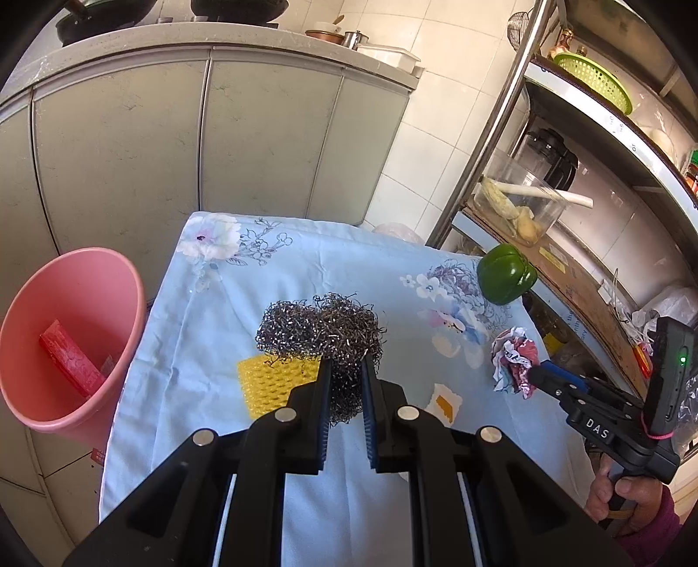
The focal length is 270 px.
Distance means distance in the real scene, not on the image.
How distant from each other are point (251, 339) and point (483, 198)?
1.891 ft

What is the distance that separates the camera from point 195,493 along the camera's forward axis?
0.140 feet

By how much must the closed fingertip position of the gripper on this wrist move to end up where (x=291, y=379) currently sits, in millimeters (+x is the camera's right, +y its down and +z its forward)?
(-41, 27, 61)

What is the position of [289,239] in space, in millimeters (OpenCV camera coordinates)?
(-70, -69, 318)

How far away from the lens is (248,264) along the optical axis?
28.0cm

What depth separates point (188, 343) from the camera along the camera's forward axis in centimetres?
19.6

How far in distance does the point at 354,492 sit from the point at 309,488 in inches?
1.30

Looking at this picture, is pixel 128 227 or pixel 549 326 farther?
pixel 549 326

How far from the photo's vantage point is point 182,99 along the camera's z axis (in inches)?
13.98

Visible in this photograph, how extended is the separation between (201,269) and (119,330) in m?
0.204

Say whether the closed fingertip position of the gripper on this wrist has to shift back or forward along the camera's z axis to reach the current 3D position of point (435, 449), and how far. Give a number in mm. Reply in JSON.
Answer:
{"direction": "back", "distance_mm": 69}

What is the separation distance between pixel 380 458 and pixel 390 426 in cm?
1.2

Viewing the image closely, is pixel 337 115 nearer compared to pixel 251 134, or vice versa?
pixel 251 134

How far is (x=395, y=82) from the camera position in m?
0.702

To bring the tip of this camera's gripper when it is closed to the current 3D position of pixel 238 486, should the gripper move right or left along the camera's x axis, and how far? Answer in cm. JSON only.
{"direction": "left", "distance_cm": 2.5}

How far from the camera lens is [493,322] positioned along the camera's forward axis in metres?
0.341

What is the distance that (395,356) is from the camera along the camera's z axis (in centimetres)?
25.6

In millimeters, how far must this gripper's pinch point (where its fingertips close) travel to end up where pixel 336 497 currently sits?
110

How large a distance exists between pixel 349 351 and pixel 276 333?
3.3 cm

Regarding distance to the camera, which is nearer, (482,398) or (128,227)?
(482,398)

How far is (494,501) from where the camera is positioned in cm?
4.3

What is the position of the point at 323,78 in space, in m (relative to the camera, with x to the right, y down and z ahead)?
(-0.065, -0.583, 0.546)

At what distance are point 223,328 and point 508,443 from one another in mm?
225

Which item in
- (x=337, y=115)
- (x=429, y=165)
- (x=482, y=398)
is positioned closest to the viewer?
(x=482, y=398)

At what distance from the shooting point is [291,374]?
194 mm

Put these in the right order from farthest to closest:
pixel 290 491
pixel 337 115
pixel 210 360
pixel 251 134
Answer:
pixel 337 115, pixel 251 134, pixel 210 360, pixel 290 491

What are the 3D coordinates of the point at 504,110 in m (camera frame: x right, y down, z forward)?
(0.304, -0.360, 0.362)
